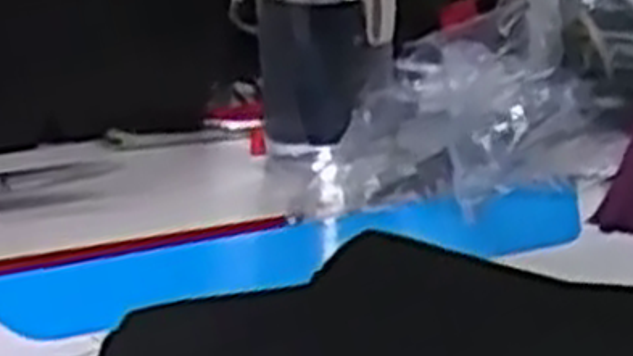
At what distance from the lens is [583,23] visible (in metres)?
0.685

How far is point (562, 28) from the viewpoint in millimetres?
702

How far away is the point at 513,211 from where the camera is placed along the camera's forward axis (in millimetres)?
639

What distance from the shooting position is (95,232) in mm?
670

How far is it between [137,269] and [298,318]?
141mm

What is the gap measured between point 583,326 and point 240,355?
5.02 inches

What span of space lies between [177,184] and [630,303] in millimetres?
296

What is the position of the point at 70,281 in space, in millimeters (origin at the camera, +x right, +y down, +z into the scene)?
(-116, 48, 607)

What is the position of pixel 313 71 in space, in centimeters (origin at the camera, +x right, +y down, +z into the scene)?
(-0.2, -5.9, 70.9)

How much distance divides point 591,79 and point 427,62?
0.088 metres

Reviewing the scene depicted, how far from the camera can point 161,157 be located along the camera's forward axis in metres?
0.735

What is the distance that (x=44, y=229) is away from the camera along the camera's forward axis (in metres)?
0.659

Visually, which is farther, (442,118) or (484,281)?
(442,118)

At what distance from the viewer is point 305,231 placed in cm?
63.9

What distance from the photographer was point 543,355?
18.48 inches

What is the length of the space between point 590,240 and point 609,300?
128mm

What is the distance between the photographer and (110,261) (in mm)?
603

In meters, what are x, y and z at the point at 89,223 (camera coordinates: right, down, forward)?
(-0.118, 0.023, 0.670)

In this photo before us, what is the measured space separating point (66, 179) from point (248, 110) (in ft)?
0.444
